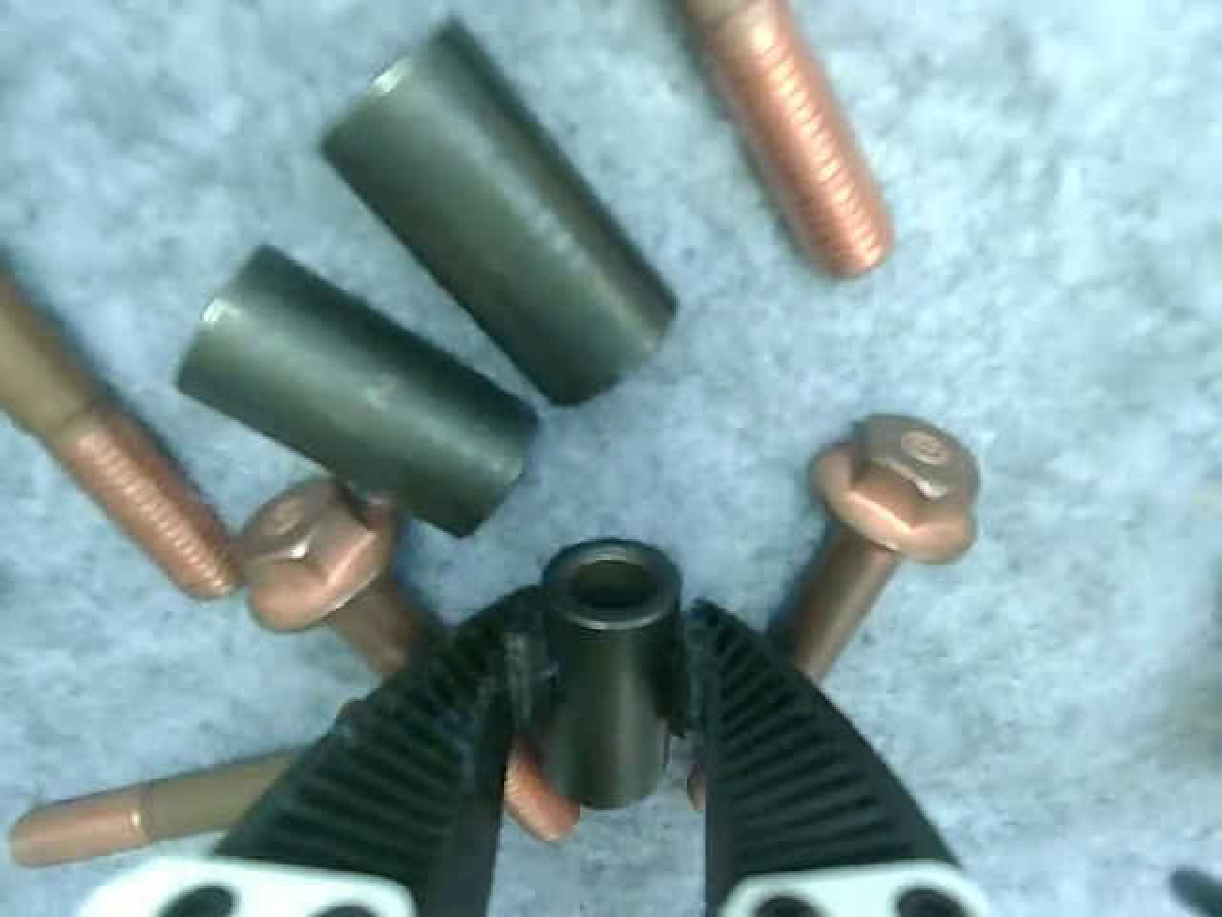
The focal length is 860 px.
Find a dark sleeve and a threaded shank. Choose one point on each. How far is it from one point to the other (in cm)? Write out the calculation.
Dark sleeve: at (611, 698), depth ≈ 10.8 cm
Threaded shank: at (793, 125), depth ≈ 8.0 cm
Difference across the image ≈ 6.4 cm
Depth difference = 10.8 - 8.0 = 2.8 cm
Total distance = √(difference across the image² + depth difference²) = √(6.4² + 2.8²) = 7.0 cm
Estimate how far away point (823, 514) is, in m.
0.113
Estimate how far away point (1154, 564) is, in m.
0.121
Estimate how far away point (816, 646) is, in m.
0.114
